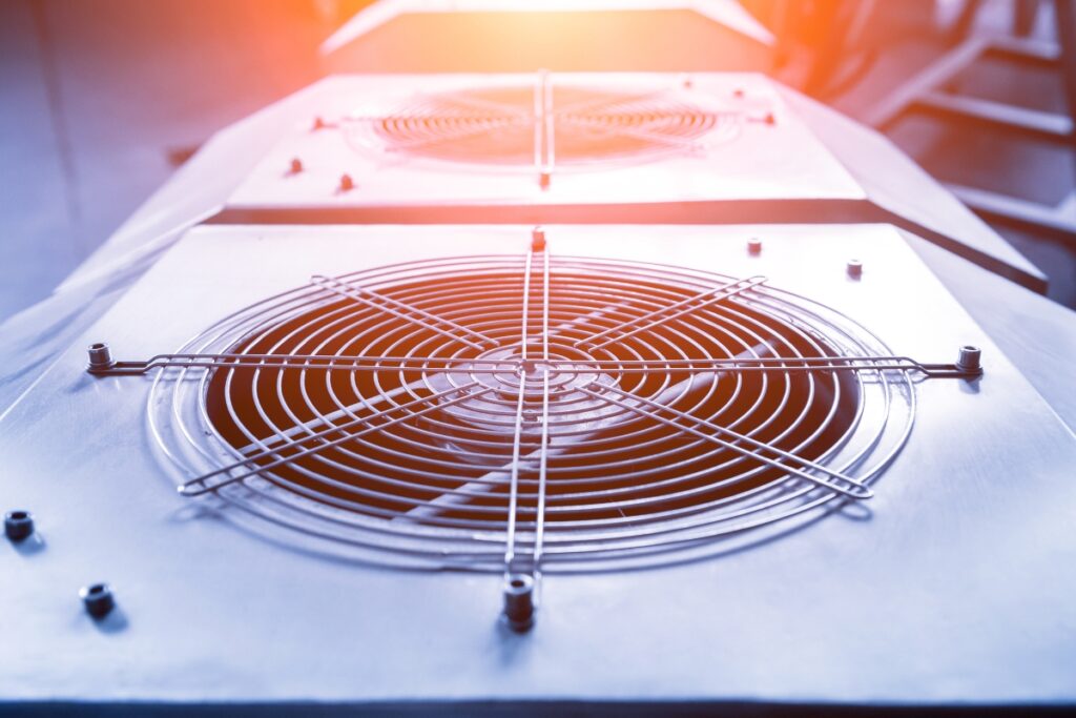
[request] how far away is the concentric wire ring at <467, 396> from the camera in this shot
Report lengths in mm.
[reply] 842
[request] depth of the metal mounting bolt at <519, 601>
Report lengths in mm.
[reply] 671
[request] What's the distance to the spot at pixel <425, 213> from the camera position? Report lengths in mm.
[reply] 1099
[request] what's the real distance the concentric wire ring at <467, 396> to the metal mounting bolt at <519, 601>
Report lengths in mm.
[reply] 194
